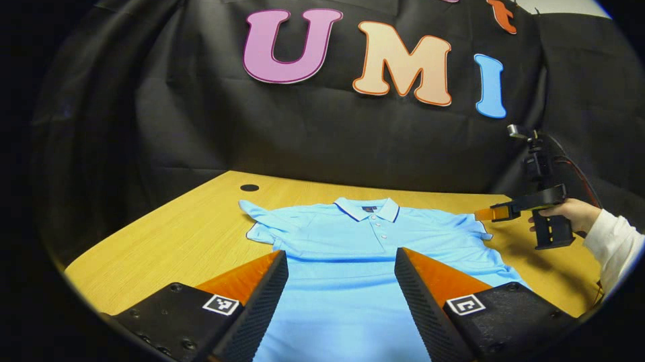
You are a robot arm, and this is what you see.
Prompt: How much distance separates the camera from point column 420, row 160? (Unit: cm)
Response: roughly 64.1 cm

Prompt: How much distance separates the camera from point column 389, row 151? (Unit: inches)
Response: roughly 25.2 in

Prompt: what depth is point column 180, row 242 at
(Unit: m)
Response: roughly 0.295 m

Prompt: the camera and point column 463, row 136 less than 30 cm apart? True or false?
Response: false

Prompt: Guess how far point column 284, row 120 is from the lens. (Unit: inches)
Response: roughly 24.9 in

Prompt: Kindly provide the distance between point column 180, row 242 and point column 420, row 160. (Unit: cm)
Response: roughly 68.7 cm

